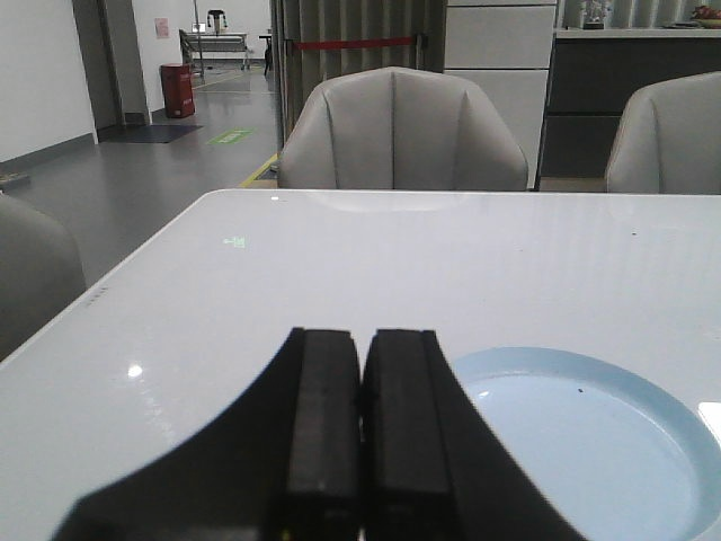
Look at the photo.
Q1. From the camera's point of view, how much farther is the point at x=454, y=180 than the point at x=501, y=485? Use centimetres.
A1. 105.5

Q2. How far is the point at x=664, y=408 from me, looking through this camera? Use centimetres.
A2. 39.3

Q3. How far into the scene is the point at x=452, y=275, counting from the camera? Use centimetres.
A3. 60.8

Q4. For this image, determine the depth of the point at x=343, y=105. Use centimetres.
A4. 112.5

